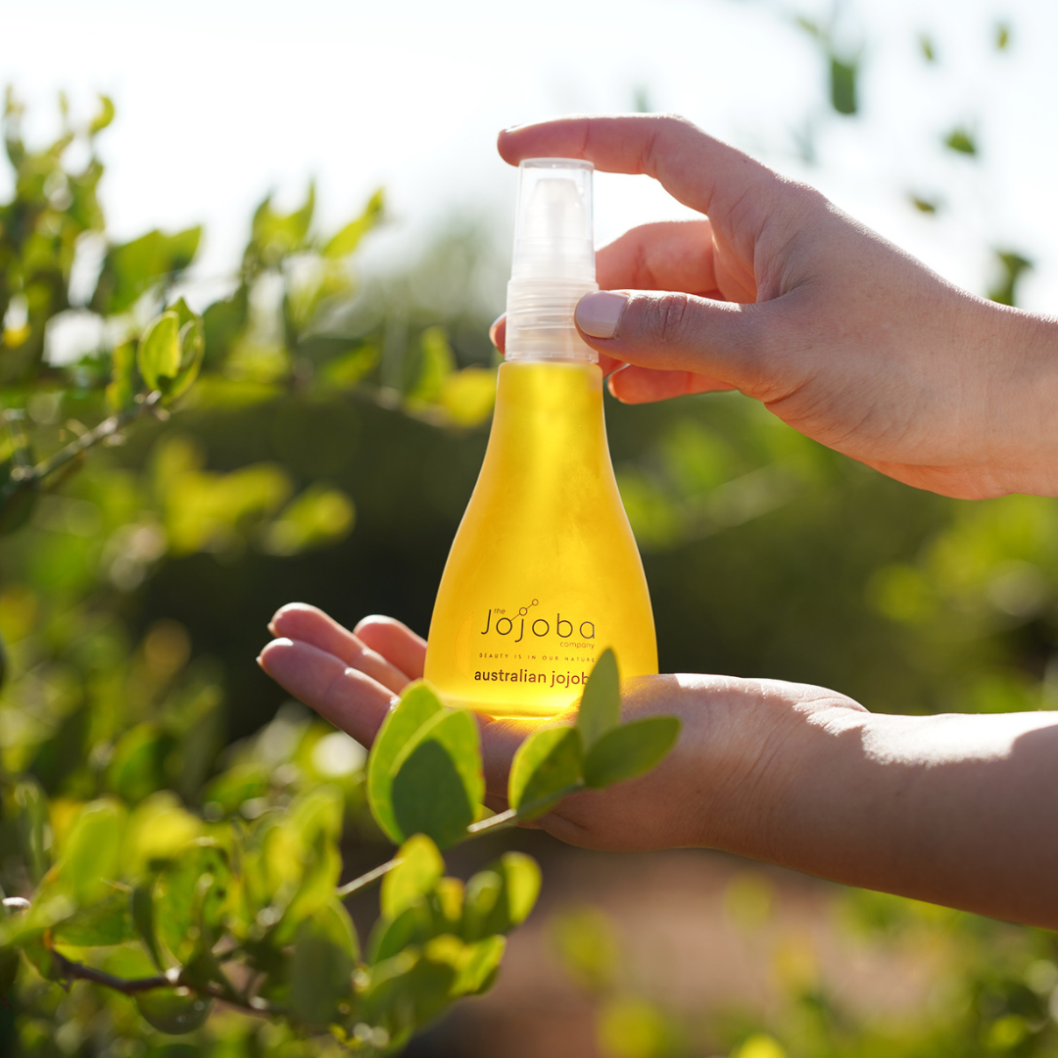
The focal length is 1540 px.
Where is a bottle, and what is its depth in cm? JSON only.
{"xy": [544, 492], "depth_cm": 40.2}
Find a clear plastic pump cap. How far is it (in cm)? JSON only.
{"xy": [551, 260], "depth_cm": 40.8}
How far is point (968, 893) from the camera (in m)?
0.331
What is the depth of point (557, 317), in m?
0.404
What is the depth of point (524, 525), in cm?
39.8
